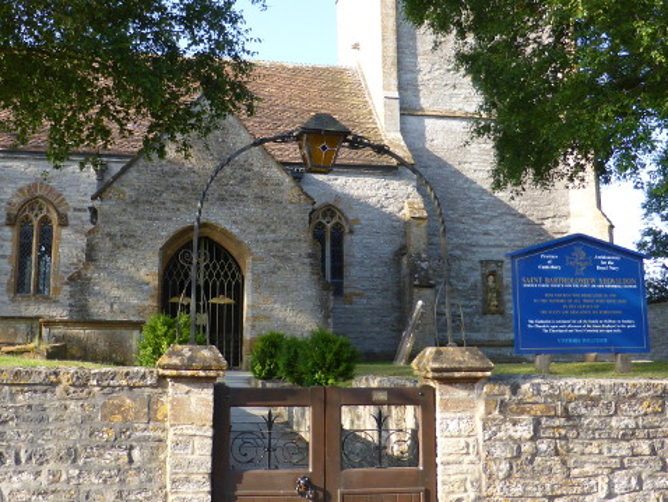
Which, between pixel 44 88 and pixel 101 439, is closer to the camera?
pixel 101 439

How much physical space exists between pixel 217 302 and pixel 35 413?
11.2 m

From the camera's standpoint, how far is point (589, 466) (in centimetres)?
724

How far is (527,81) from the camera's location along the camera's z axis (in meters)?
13.7

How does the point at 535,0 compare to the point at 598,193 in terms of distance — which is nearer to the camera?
the point at 535,0

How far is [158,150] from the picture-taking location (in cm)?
1375

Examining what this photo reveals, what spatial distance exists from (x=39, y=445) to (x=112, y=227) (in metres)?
10.3

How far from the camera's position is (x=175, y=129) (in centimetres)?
1357

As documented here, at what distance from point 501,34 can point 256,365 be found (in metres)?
7.01

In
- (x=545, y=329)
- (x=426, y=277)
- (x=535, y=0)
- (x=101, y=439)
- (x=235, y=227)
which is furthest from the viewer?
(x=426, y=277)

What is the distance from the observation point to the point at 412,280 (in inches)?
850

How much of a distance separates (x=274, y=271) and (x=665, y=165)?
7.86 meters

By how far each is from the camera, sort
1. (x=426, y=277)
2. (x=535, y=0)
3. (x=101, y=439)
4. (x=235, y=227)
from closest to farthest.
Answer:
1. (x=101, y=439)
2. (x=535, y=0)
3. (x=235, y=227)
4. (x=426, y=277)

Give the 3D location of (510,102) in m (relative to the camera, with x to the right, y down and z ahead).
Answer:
(2.98, -2.51, 14.12)

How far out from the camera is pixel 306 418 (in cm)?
938

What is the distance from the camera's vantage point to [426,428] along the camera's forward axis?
710 centimetres

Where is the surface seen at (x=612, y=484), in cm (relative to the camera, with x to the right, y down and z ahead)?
(233, 195, 727)

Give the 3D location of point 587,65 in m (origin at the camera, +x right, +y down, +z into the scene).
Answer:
(3.62, -2.67, 11.98)

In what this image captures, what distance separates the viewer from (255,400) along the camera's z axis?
22.4 feet

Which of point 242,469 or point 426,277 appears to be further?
point 426,277

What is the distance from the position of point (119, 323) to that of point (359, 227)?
29.5ft

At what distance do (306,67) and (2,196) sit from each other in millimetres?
10870

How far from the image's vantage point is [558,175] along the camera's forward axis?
1654cm
